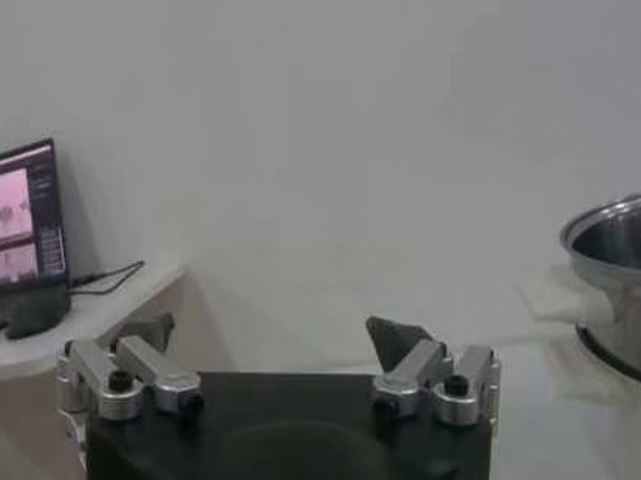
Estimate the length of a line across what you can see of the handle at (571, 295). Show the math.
Actual span ~ 5.6 cm
Endpoints: (521, 295), (606, 295)
Span in the image = 606 - 521 = 85 px
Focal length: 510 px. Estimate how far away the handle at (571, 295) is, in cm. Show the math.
Depth = focal length * actual span / span in the image = 510 * 5.6 / 85 = 33.6 cm
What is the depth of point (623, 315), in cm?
31.6
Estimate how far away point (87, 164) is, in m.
0.88
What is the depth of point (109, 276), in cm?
85.3
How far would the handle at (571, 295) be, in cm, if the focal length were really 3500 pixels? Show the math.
Depth = focal length * actual span / span in the image = 3500 * 5.6 / 85 = 230.6 cm
